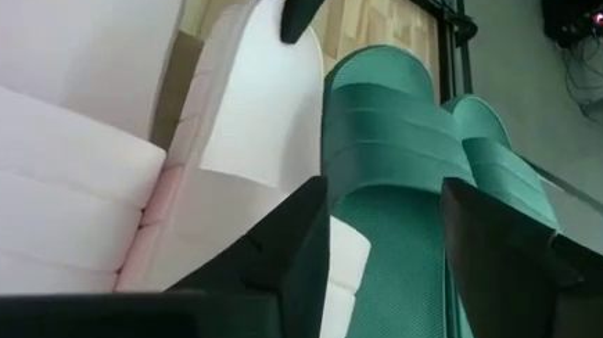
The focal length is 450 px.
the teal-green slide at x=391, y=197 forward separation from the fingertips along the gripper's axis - 14.9 cm
